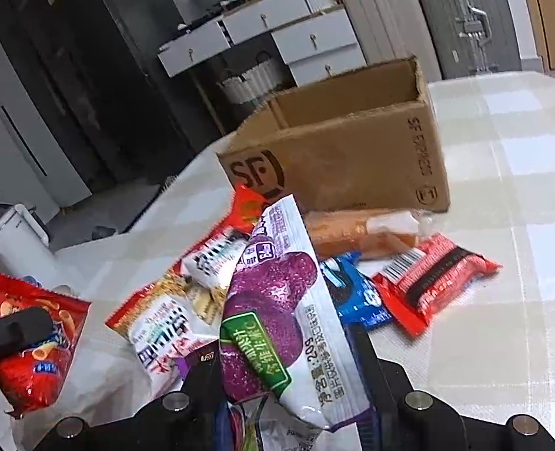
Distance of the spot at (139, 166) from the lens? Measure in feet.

8.9 ft

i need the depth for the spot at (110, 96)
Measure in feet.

7.6 ft

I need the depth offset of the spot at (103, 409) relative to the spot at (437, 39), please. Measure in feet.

-4.1 ft

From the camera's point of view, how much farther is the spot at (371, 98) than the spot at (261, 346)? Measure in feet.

1.1 ft

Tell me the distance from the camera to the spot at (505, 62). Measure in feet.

4.8 ft

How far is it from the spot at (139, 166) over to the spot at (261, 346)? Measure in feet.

9.5 ft

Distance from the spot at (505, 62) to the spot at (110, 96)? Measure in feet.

8.3 ft

